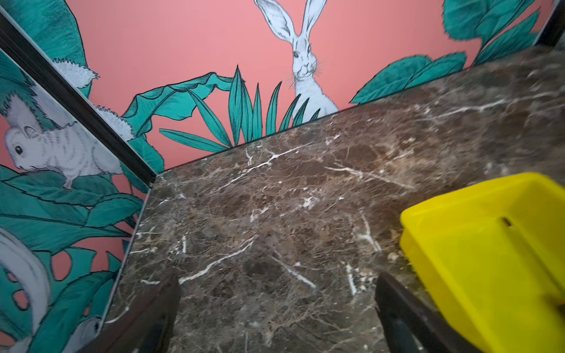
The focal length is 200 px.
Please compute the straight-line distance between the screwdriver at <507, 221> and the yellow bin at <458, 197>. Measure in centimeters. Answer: 10.6
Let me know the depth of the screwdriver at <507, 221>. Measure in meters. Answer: 0.282
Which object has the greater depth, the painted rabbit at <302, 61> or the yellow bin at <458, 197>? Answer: painted rabbit
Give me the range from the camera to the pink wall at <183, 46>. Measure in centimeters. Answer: 44.1
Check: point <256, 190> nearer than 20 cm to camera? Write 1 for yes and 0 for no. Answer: 0
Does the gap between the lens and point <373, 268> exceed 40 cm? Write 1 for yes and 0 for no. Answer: 0
